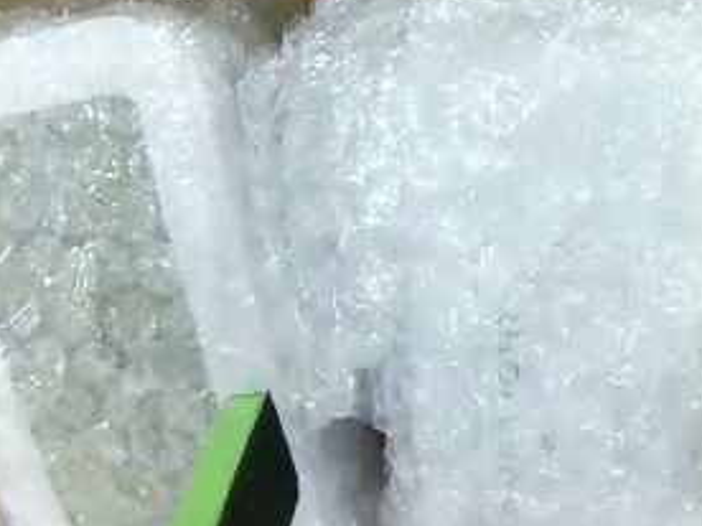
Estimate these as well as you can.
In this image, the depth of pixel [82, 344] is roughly 162 mm.
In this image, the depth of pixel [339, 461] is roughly 165 mm.
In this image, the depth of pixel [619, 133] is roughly 115 mm.
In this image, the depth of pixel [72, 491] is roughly 172 mm.
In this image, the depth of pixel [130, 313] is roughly 160 mm.
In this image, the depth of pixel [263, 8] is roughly 167 mm.
